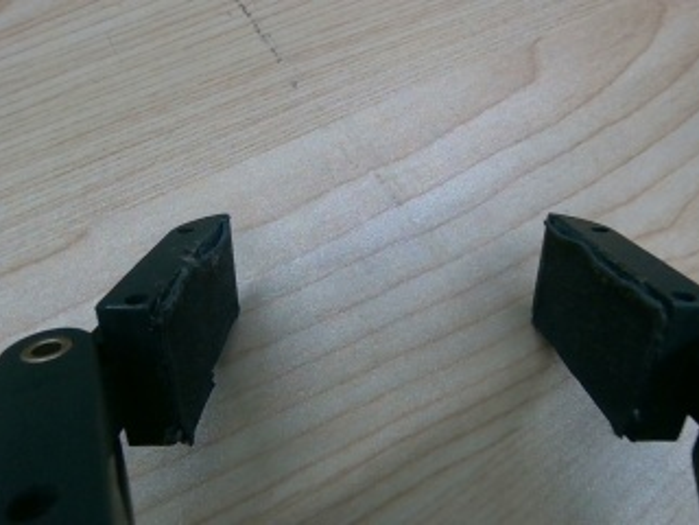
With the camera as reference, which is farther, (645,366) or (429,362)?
(429,362)

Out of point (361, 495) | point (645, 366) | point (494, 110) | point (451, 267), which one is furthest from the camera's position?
point (494, 110)

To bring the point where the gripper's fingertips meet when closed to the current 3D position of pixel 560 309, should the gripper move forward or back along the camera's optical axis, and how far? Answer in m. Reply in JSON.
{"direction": "back", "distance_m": 0.022}

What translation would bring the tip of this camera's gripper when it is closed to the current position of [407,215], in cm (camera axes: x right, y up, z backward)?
(0.8, 0.7, -0.7)

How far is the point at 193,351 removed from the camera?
0.244 ft

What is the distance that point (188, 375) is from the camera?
0.240 feet

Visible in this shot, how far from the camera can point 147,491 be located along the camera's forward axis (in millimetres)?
89

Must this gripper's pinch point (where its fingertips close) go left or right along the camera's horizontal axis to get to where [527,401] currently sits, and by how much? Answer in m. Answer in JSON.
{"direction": "right", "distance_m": 0.030}

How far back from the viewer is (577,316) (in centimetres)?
8.1

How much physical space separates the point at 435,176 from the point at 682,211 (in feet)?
0.202

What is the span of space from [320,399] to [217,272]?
3.3 centimetres

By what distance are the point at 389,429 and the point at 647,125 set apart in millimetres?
107

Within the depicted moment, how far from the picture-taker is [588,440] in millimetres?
93

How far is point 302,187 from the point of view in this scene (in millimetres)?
119

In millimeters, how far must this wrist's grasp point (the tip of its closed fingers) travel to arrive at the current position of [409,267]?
10

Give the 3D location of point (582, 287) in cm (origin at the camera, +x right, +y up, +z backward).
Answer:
(3.9, -0.4, -7.9)

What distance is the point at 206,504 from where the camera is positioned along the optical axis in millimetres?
88

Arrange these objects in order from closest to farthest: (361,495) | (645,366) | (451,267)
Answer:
1. (645,366)
2. (361,495)
3. (451,267)

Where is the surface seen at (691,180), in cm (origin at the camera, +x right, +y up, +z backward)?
(8.8, 2.1, -12.0)

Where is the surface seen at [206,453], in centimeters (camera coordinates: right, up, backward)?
(-2.8, -3.7, -9.2)

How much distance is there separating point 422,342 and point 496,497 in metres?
0.032

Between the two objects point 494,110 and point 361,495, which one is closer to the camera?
point 361,495

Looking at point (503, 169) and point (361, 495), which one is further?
point (503, 169)

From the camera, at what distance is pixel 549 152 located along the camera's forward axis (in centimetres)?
12.4

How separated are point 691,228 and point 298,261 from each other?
0.314 ft

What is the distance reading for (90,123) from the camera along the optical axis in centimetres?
12.7

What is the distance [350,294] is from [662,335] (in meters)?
0.060
